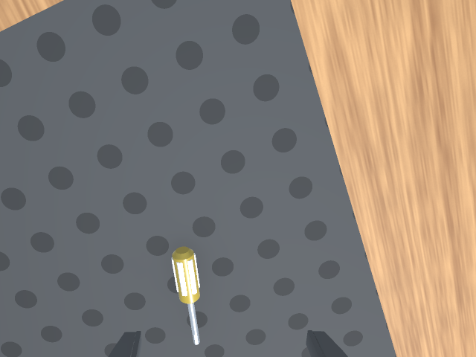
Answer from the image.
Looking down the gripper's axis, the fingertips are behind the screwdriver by 8 cm.
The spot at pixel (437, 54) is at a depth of 21 cm.
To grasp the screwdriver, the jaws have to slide left.
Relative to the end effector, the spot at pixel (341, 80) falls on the right.
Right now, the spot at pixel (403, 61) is 20 cm from the gripper tips.
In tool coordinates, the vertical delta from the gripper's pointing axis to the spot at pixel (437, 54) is 12 cm up.
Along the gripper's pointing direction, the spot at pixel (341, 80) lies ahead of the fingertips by 10 cm.
